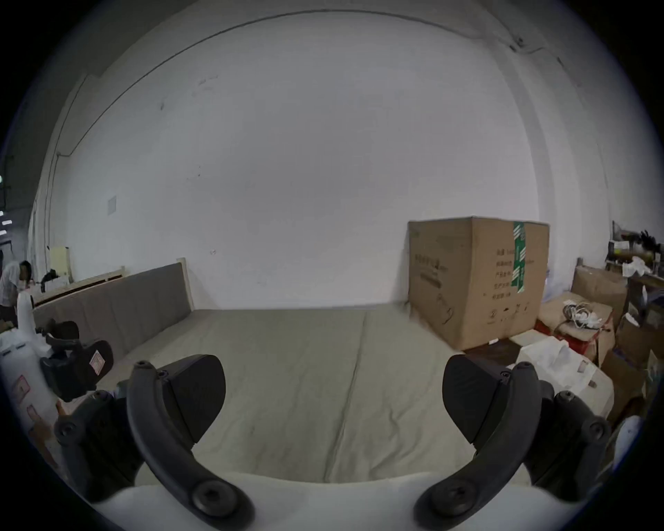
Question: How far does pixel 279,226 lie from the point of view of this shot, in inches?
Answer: approximately 44.1 in

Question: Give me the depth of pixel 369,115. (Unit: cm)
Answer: approximately 98.7 cm

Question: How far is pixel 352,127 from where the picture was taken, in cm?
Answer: approximately 100.7 cm

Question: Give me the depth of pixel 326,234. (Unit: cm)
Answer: approximately 113.0 cm

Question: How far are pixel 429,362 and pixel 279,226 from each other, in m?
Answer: approximately 1.024 m

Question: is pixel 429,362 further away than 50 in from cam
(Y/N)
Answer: N

